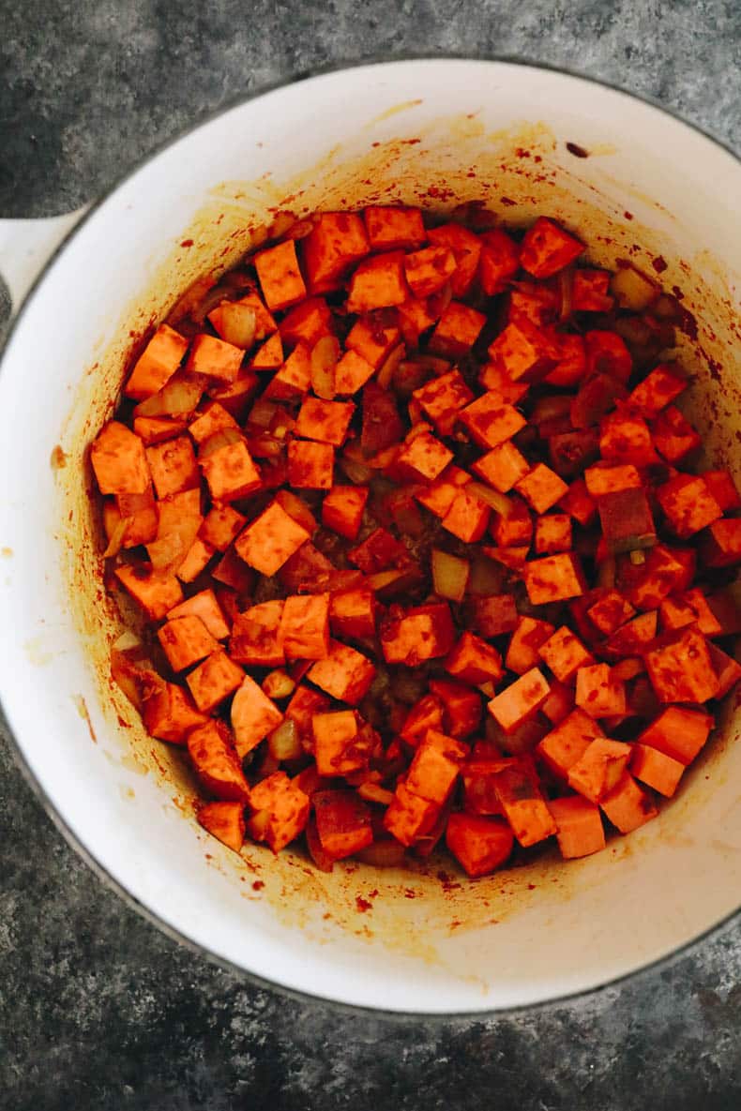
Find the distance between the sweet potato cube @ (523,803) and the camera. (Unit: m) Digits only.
0.361
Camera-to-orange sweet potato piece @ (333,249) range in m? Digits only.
0.374
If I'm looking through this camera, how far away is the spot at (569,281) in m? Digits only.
0.389
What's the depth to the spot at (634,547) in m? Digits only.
0.379
